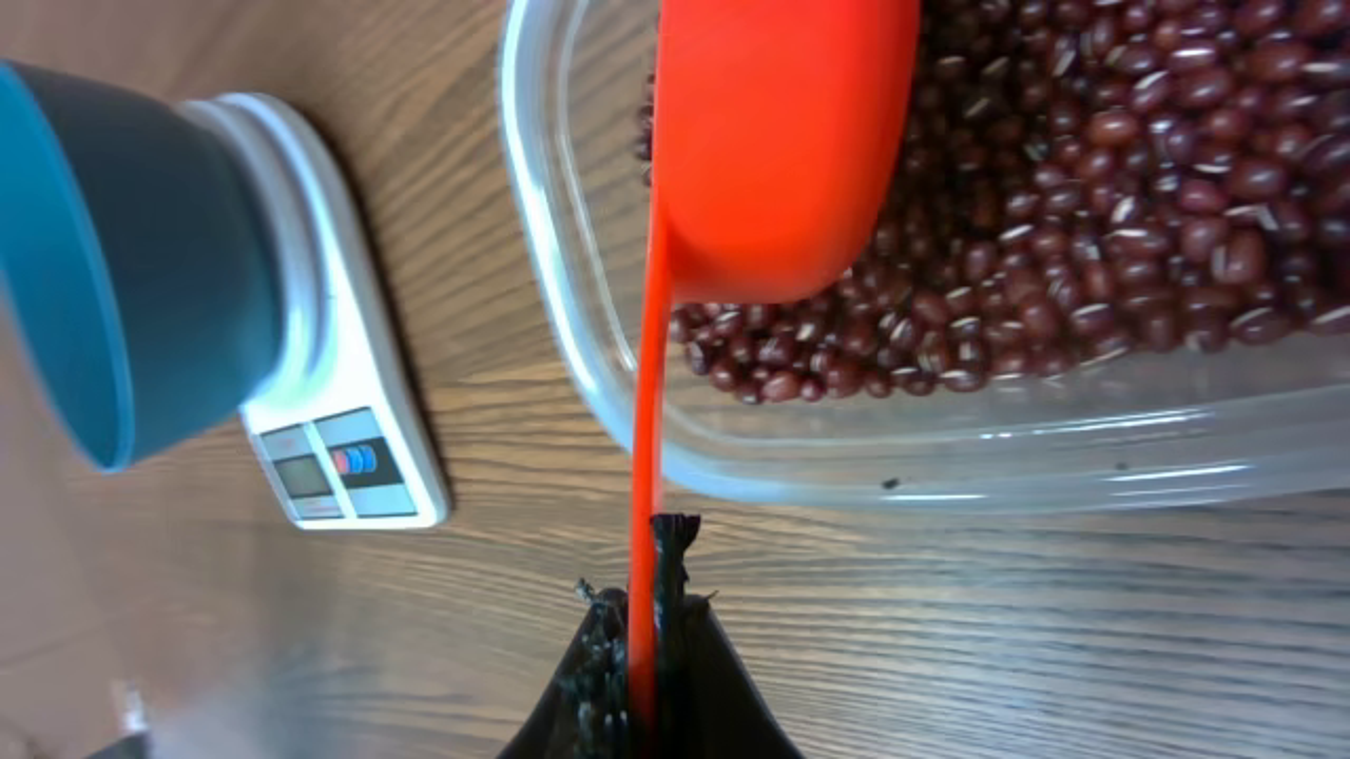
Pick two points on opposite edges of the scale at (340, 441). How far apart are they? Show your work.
Actual size ≈ 21.1 cm
Edge pixels: (226, 96), (369, 528)
Size in the image = √((369 - 226)² + (528 - 96)²) = 455 px
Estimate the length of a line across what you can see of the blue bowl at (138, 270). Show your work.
Actual size ≈ 14.1 cm
Edge pixels: (64, 73), (202, 431)
Size in the image = √((202 - 64)² + (431 - 73)²) = 384 px
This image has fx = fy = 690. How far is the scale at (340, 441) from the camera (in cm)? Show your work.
Distance from the camera = focal length · actual size / size in the image = 690 · 21.1 / 455 = 32.0 cm
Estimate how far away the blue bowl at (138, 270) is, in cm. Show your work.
Distance from the camera = focal length · actual size / size in the image = 690 · 14.1 / 384 = 25.3 cm
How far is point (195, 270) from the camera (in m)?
0.252
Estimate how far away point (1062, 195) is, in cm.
12.2
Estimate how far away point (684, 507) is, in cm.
23.5
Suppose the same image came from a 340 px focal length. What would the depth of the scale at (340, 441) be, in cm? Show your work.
Distance from the camera = focal length · actual size / size in the image = 340 · 21.1 / 455 = 15.8 cm
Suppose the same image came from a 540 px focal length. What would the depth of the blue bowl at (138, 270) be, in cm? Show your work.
Distance from the camera = focal length · actual size / size in the image = 540 · 14.1 / 384 = 19.8 cm
